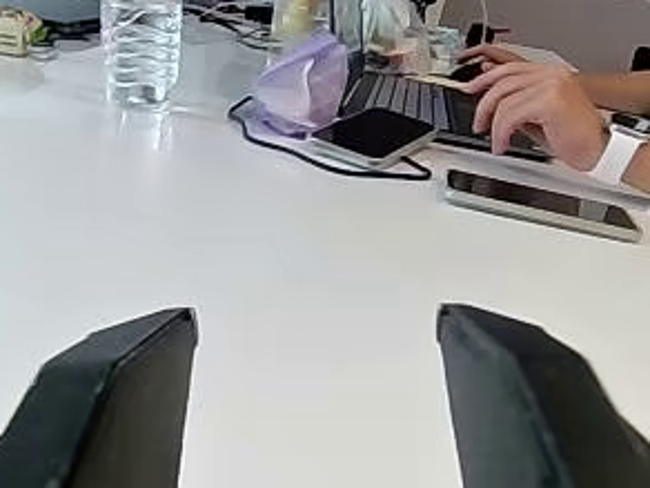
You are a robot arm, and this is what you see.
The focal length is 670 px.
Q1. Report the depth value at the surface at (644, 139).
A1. about 648 millimeters

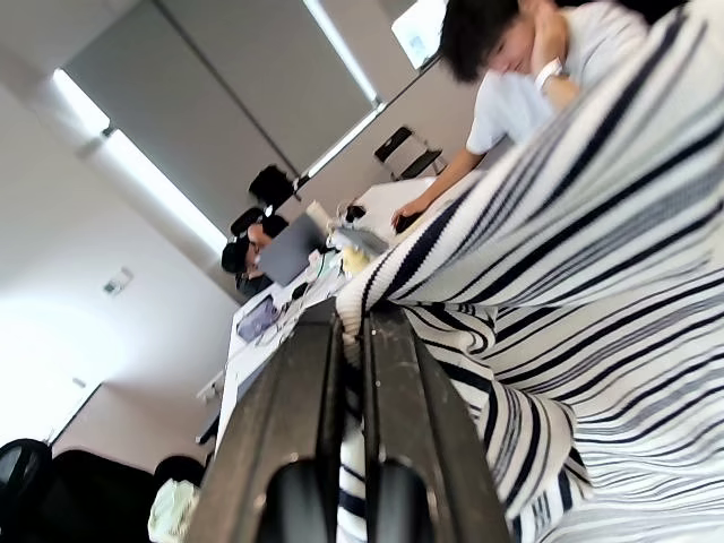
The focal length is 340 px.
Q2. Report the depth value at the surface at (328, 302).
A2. about 86 millimeters

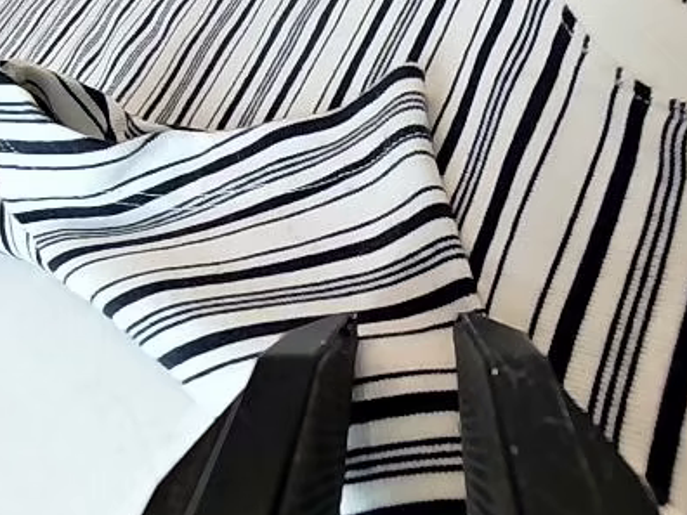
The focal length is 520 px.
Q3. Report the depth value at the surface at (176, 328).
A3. about 135 millimeters

